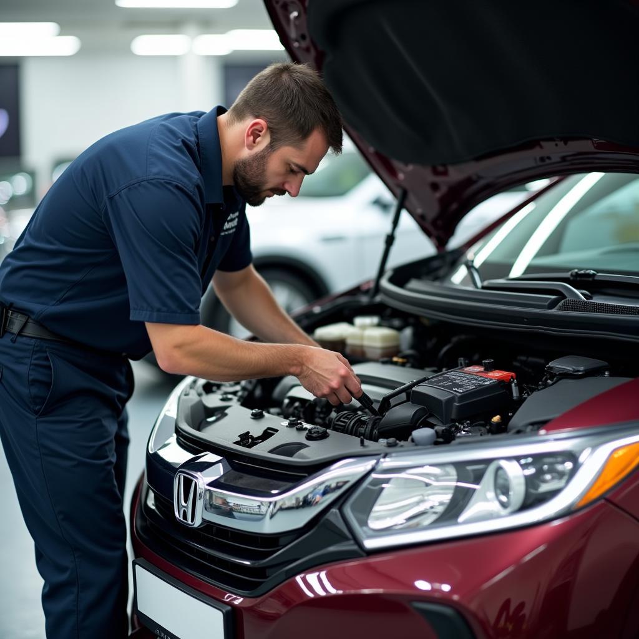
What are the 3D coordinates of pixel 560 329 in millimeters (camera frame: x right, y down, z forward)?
(501, 21, 1572)

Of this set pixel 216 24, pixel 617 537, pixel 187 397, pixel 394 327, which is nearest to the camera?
pixel 617 537

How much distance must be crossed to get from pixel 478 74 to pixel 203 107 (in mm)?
9704

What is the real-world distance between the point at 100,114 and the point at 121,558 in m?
11.4

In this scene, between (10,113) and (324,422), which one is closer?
(324,422)

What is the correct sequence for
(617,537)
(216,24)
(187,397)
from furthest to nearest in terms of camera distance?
1. (216,24)
2. (187,397)
3. (617,537)

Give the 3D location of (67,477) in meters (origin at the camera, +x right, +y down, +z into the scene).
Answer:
(-0.53, 0.33, 1.58)

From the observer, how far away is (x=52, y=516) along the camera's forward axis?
1586 mm

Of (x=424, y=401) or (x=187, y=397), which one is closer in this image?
(x=424, y=401)

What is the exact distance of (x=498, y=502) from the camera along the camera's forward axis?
1123mm

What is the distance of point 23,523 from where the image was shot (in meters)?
2.75

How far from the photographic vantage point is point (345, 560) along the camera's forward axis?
3.78ft

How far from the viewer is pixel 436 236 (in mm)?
2559

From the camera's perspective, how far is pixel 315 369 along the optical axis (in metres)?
1.56

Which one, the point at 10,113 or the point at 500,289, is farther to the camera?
the point at 10,113

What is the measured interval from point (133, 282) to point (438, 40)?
0.99 metres

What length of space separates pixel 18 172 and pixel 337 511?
10.4 metres

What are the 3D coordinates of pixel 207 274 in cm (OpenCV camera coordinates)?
(-27, -11, 184)

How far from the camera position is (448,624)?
41.6 inches

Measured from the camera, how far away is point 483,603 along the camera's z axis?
104 cm

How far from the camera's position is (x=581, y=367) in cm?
146

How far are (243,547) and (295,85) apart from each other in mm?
925

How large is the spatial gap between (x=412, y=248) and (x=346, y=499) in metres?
3.65
